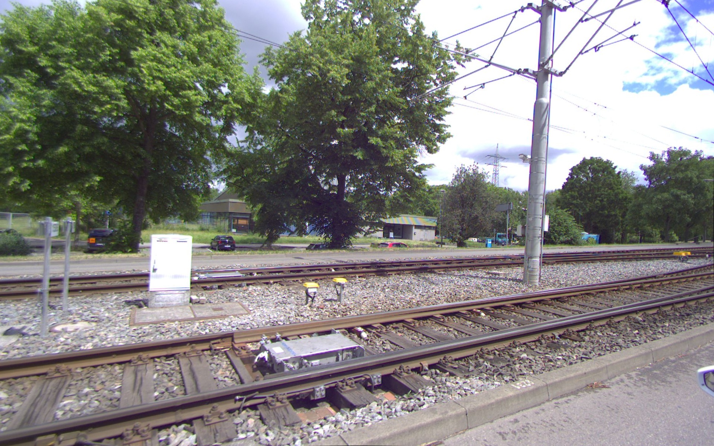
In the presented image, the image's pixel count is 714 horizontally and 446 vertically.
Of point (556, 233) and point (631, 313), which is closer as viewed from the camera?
point (631, 313)

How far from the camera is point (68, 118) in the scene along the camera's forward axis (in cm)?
1279

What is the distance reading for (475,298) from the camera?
6.51 metres

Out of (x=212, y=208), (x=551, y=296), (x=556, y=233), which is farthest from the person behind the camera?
(x=212, y=208)

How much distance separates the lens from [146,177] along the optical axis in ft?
49.2

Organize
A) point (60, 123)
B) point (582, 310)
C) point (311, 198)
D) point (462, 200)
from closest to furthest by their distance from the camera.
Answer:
1. point (582, 310)
2. point (60, 123)
3. point (311, 198)
4. point (462, 200)

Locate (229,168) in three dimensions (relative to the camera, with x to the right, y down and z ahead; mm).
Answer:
(-7494, -3160, 21047)

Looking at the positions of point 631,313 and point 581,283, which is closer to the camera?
point 631,313

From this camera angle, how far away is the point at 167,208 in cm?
1936

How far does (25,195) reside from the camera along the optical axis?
45.3 feet

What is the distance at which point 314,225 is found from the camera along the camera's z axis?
2034 centimetres

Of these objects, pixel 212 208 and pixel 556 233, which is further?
pixel 212 208

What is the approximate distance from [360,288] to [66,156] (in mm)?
11546

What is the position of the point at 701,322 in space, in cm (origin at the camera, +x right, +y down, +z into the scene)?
(506, 138, 542)

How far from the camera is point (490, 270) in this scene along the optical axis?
11.0 meters

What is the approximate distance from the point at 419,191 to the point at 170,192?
14.5 metres

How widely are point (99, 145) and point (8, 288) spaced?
8241 millimetres

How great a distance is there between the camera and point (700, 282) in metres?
10.4

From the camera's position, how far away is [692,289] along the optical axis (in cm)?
864

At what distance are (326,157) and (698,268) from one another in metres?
16.2

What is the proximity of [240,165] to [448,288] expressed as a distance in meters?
16.4

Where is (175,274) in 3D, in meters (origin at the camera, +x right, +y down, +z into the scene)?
(-3.00, 0.76, 5.97)

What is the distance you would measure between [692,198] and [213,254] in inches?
2030
